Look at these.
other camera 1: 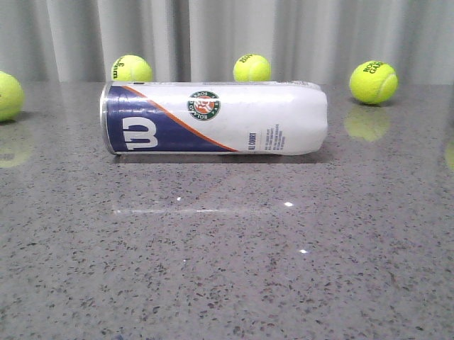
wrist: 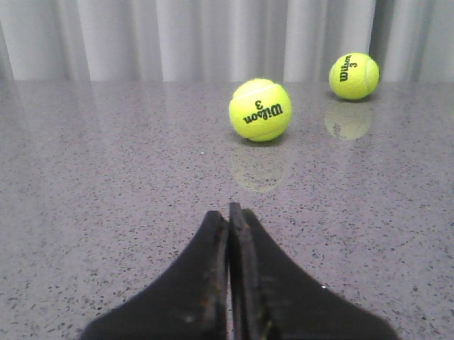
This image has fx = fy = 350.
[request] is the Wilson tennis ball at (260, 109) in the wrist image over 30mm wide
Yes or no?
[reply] yes
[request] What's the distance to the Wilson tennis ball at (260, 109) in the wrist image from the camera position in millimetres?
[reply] Somewhere near 352mm.
